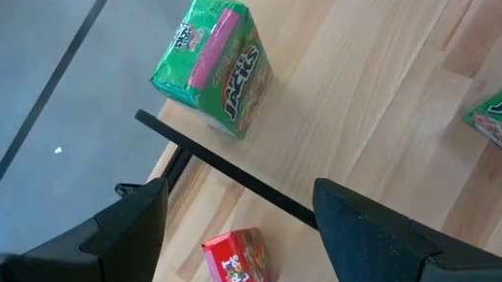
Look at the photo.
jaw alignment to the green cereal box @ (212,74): left: 1.3 cm; up: 2.5 cm
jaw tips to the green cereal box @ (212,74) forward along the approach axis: 10.6 cm
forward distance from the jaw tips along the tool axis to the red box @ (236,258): 15.3 cm
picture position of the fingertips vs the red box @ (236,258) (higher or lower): higher
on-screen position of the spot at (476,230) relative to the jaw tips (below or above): below
